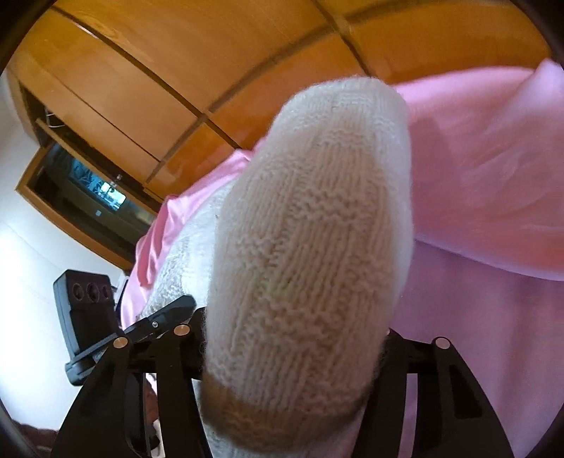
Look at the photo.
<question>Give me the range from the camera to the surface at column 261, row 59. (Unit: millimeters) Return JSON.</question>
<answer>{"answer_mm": 297}</answer>
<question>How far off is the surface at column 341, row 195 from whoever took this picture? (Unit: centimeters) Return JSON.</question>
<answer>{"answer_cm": 6.7}</answer>
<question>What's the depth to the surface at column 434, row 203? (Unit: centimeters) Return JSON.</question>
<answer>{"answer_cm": 15.3}</answer>
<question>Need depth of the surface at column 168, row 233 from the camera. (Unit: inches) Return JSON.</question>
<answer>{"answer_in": 19.9}</answer>
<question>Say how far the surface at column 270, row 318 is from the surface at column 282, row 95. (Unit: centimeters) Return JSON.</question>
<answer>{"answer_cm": 44.0}</answer>
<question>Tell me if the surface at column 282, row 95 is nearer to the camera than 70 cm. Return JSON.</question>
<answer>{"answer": true}</answer>
